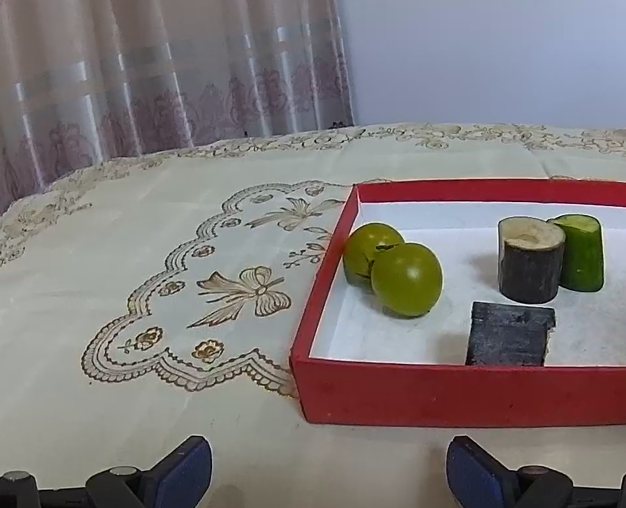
- Checking: how far is the spot at pixel 435,404 from my camera right now? Measure in centimeters.
- Maybe 16.5 centimetres.
- I'd like the distance from the camera to the spot at pixel 257,54. Measure in centimeters.
- The spot at pixel 257,54 sits about 116.1 centimetres away.
- Work out which of the spot at pixel 90,289 and the spot at pixel 143,175 is closer to the camera.
- It looks like the spot at pixel 90,289 is nearer.
- Give the depth of the spot at pixel 379,377 relative to the camera. Measure in centimeters.
- It's 16.4 centimetres away.
- Which is nearest the camera out of the spot at pixel 398,318 and the spot at pixel 517,205?
- The spot at pixel 398,318 is nearer the lens.
